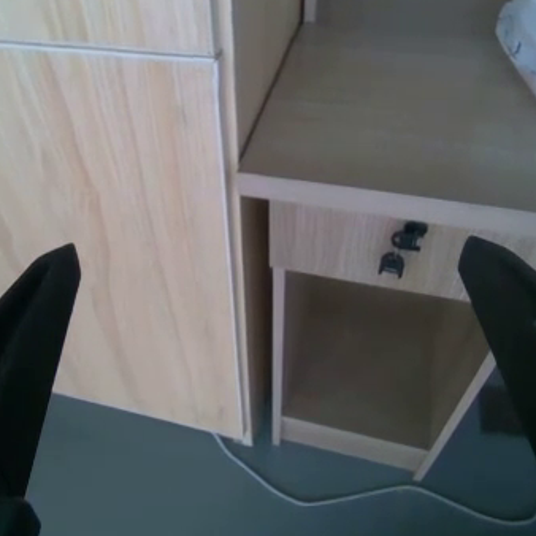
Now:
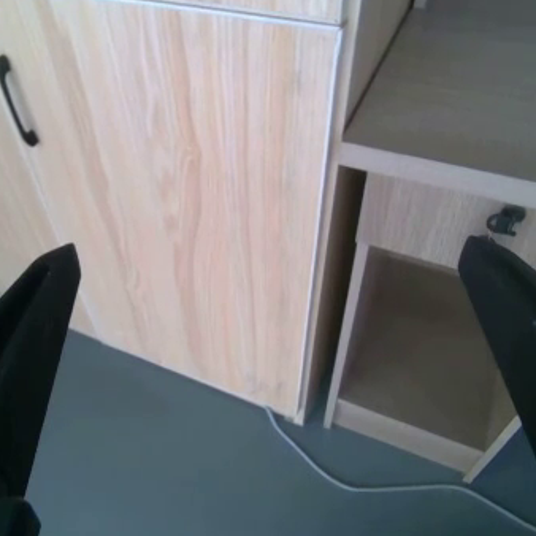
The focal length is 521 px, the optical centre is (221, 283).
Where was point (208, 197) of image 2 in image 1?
[114, 237]
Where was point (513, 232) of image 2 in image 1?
[417, 247]
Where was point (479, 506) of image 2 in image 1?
[432, 503]
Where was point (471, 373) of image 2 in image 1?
[409, 372]
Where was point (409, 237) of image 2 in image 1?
[321, 258]
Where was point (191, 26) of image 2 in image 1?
[62, 66]
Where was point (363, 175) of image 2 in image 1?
[266, 203]
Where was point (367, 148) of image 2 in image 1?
[264, 177]
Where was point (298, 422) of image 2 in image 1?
[247, 443]
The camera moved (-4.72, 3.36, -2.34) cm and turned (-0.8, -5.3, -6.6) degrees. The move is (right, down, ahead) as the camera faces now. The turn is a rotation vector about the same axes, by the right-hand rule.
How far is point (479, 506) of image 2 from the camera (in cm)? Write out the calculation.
Match in image 1: (432, 503)
Lens distortion: small
Without the rotation = (432, 503) rotated by (0.8, 5.3, 6.6) degrees = (461, 530)
Shift in y = 530 − 506 = 24 px
Pixels from centre = 530 − 283 = 247 px
Depth = (focal length × move down − pixels from centre × move ahead) / shift = (521 × 3.36 − 247 × (-2.34)) / 24 = (1750.56 − (-577.98)) / 24 = 2328.54 / 24 = 97.0 cm
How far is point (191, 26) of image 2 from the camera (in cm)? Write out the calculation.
Match in image 1: (62, 66)
Lens distortion: small
Without the rotation = (62, 66) rotated by (0.8, 5.3, 6.6) degrees = (138, 48)
Shift in x = 138 − 191 = -53 px
Pixels from centre = 138 − 221 = -83 px
Depth = (focal length × move right − pixels from centre × move ahead) / shift = (521 × (-4.72) − (-83) × (-2.34)) / (-53) = (-2459.12 − 194.22) / (-53) = -2653.34 / (-53) = 50.1 cm
